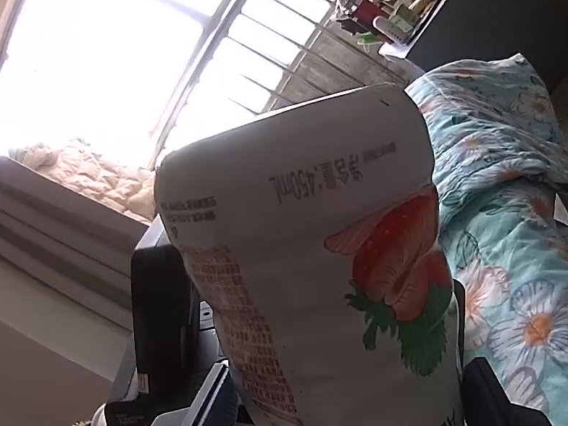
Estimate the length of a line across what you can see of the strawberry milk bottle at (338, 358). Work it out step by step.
Actual span ≈ 5.4 cm
Endpoints: (241, 396), (457, 314)
Apparent span = √((457 - 241)² + (396 - 314)²) = 231 px
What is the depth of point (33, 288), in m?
1.427
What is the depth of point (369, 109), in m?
0.081
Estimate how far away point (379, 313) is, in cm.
8.8
